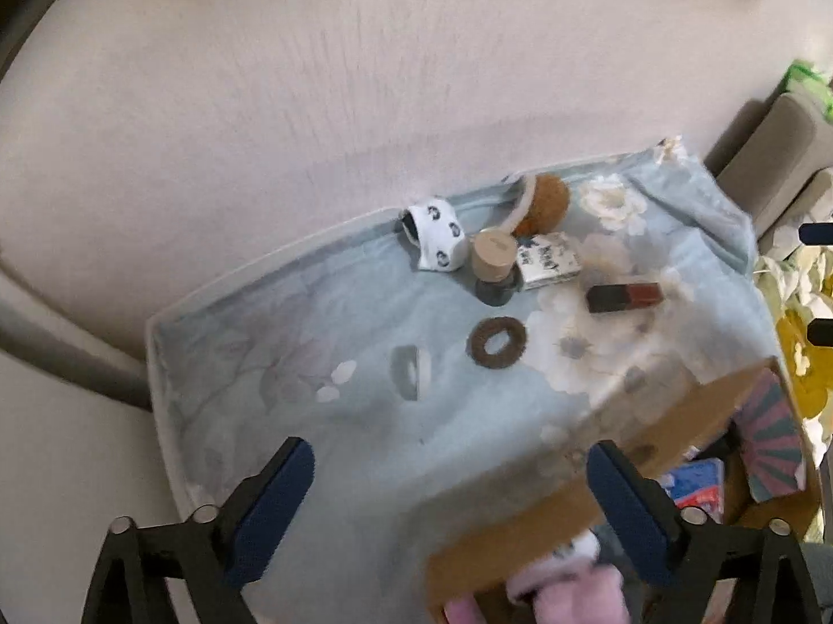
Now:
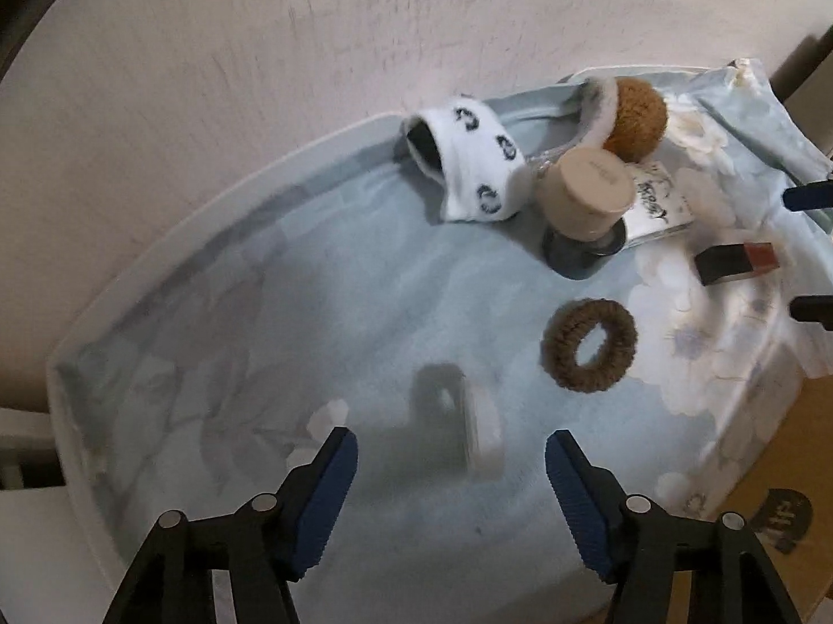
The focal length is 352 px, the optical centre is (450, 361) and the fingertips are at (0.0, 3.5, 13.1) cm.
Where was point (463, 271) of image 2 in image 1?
[427, 298]
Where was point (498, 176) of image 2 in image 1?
[448, 245]
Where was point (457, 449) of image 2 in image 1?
[413, 393]
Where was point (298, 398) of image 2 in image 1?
[328, 358]
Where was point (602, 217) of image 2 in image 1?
[496, 268]
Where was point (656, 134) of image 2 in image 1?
[557, 214]
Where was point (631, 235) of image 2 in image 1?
[528, 280]
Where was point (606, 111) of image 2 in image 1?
[524, 201]
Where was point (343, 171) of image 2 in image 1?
[366, 235]
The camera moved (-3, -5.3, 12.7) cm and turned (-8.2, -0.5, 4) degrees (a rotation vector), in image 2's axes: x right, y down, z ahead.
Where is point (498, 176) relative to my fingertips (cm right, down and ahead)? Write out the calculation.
In image 1: (448, 245)
Lens distortion: too large to triangulate
Depth ≈ 15.3 cm
Right of the camera ≈ 2.4 cm
Down from the camera ≈ -9.0 cm
Offset = (right, down, depth) − fingertips = (2.4, -9.0, 15.3) − (0.0, 3.5, 13.1) = (2.4, -12.5, 2.2) cm
Between the fingers? no
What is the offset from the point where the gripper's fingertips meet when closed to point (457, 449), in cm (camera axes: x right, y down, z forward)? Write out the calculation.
In image 1: (413, 393)
Lens distortion: small
Without the rotation = (413, 393) rotated by (8.2, 0.5, -4) degrees = (417, 345)
Shift in y = 345 − 449 = -104 px
Pixels from centre = 345 − 361 = -16 px
Depth = (focal length × move down − pixels from centre × move ahead) / shift = (352 × (-5.3) − (-16) × 12.7) / (-104) = (-1865.6 − (-203.2)) / (-104) = -1662.4 / (-104) = 16.0 cm
Right of the camera = (x − centre x) × depth / focal length = (457 − 450) × 16.0 / 352 = 0.3 cm
Down from the camera = (y − centre y) × depth / focal length = (449 − 361) × 16.0 / 352 = 4.0 cm
Offset = (right, down, depth) − fingertips = (0.3, 4.0, 16.0) − (0.0, 3.5, 13.1) = (0.3, 0.5, 2.9) cm
Between the fingers? no
